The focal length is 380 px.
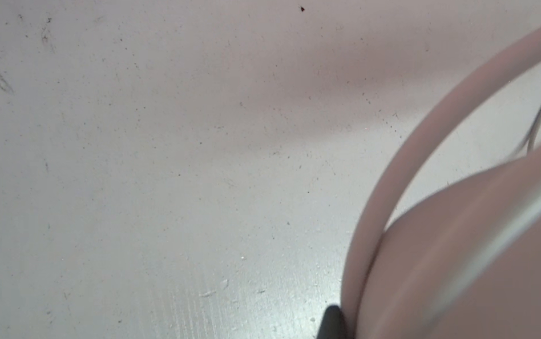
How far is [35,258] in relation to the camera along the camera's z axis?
22.9 centimetres

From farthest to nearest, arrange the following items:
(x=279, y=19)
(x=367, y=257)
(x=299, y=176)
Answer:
(x=299, y=176)
(x=279, y=19)
(x=367, y=257)

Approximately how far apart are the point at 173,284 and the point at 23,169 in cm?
9.2

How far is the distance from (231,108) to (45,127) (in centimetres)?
8.8

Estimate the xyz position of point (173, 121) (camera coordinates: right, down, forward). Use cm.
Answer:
(-5.0, -2.6, 22.1)

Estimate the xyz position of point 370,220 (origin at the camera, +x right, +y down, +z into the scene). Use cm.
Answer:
(2.4, 1.1, 8.9)

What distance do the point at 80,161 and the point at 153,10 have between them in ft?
0.27

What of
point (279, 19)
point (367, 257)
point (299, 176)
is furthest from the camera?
point (299, 176)

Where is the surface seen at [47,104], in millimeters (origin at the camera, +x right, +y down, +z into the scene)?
(-106, -32, 214)

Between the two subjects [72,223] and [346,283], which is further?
[72,223]

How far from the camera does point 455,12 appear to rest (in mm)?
223

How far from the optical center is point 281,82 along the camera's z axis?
222 mm

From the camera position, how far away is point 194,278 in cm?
24.1

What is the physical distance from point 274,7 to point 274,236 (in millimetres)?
126

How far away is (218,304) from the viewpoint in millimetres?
246

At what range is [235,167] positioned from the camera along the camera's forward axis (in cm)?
23.0

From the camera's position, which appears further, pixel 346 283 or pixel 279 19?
pixel 279 19

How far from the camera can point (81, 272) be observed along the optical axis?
23.3 centimetres

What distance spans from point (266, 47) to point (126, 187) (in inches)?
4.03

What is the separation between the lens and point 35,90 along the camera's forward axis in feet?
0.69

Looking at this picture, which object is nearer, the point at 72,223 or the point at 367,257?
the point at 367,257

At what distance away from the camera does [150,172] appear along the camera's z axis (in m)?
0.23

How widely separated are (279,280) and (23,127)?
0.15 m
